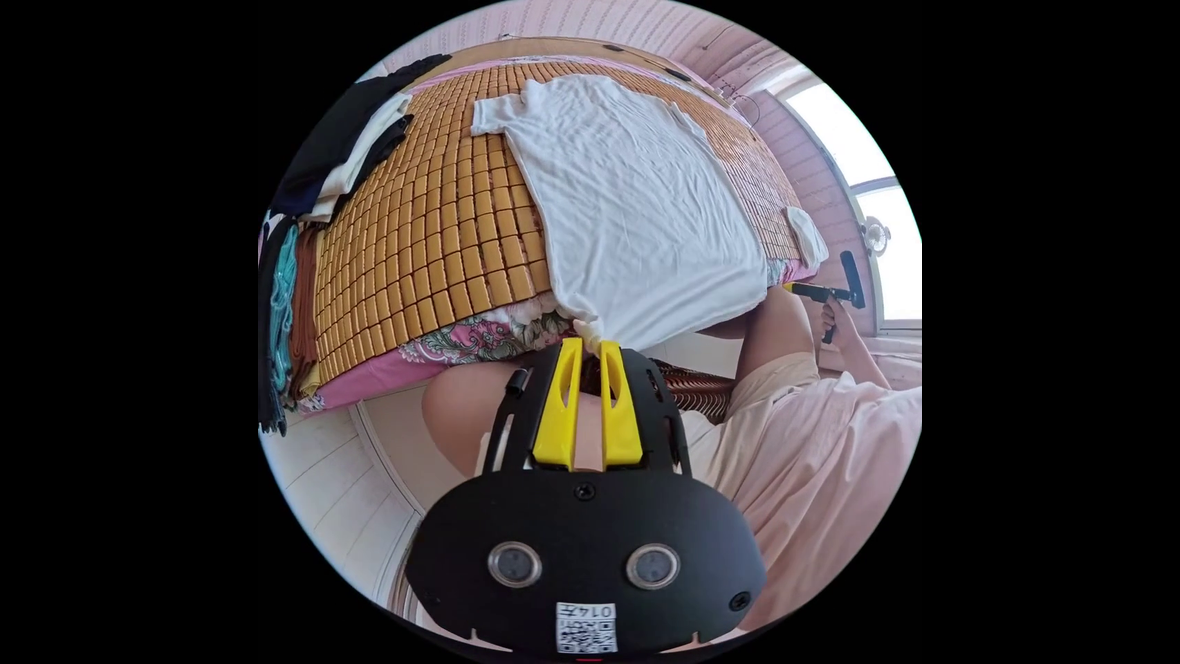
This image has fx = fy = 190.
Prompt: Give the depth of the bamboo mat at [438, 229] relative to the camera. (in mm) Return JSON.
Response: {"estimate_mm": 170}

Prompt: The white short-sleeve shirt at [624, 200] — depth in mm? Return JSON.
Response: {"estimate_mm": 229}

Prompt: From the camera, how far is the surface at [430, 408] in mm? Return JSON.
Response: {"estimate_mm": 185}

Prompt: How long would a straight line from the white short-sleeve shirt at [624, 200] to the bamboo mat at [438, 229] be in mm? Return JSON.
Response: {"estimate_mm": 248}

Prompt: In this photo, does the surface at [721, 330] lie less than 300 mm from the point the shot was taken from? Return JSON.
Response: {"estimate": false}

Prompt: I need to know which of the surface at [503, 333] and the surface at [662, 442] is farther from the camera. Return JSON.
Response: {"estimate": "surface at [503, 333]"}

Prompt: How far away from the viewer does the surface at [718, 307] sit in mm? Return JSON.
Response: {"estimate_mm": 290}

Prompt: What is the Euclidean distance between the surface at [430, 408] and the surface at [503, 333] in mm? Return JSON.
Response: {"estimate_mm": 142}

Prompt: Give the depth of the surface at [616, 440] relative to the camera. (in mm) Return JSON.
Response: {"estimate_mm": 65}

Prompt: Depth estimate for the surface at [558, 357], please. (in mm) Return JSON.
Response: {"estimate_mm": 101}

